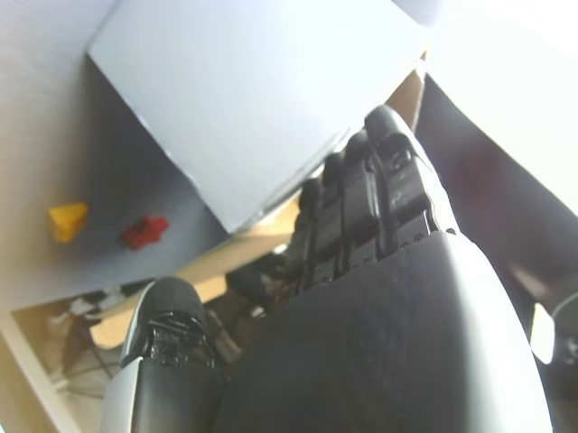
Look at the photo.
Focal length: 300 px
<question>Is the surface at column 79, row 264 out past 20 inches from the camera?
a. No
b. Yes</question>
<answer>a.</answer>
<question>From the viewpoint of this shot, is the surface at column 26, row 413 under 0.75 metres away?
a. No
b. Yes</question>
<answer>b.</answer>
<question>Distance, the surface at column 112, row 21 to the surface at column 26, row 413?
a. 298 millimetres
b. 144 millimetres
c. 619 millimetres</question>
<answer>c.</answer>
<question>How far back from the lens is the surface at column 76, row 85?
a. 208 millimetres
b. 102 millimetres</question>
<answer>a.</answer>
